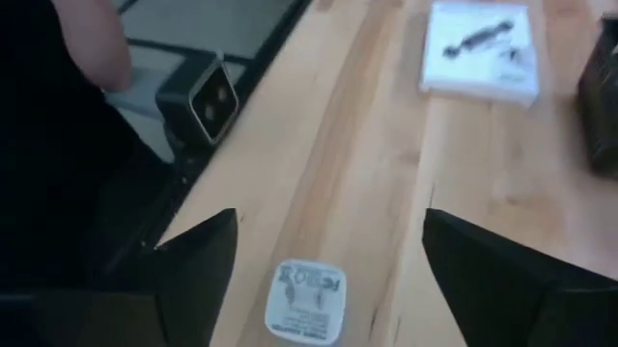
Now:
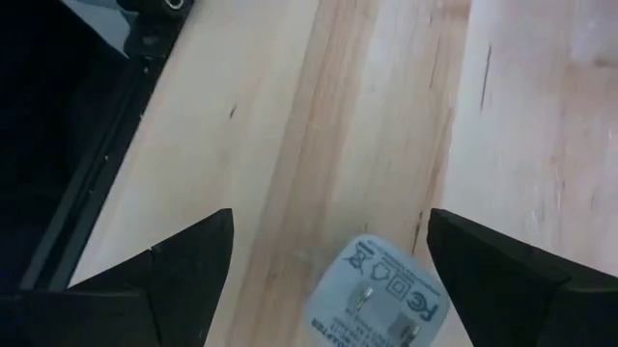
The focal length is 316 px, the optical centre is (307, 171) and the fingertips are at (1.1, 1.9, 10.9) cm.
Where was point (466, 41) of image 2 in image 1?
[417, 180]
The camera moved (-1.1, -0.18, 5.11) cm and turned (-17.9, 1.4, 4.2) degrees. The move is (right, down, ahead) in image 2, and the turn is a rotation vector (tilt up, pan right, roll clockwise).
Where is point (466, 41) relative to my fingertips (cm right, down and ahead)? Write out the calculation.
Same point in image 1: (417, 180)
Lens distortion: small
Without the rotation = (417, 180) rotated by (17.9, -1.4, -4.2) degrees = (410, 71)
Disparity in x = 410 - 466 = -56 px
Pixels from centre = 410 - 307 = 103 px
Depth = (focal length · move right - pixels from centre · move ahead) / disparity = (316 · (-1.1) - 103 · 5.11) / (-56) = (-347.6 - 526.33) / (-56) = -873.93 / (-56) = 15.6 cm
Right of the camera ≈ 8.0 cm
Down from the camera ≈ -6.5 cm
Offset = (right, down, depth) - fingertips = (8.0, -6.5, 15.6) - (1.1, 1.9, 10.9) = (6.9, -8.4, 4.7) cm
Would closing now pinch that exact spot? no
